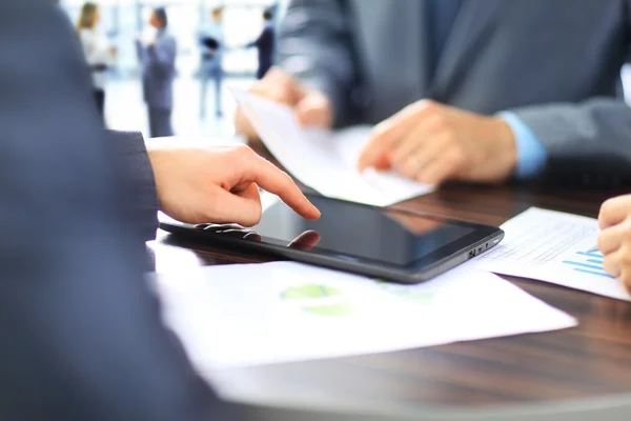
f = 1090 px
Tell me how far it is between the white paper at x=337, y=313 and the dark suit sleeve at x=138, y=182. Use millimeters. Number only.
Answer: 211
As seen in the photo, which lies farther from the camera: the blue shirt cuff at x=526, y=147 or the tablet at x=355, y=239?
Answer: blue shirt cuff
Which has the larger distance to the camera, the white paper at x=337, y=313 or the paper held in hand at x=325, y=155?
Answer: paper held in hand
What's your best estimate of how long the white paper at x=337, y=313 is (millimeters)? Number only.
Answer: 291
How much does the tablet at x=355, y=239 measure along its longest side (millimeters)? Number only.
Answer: 280
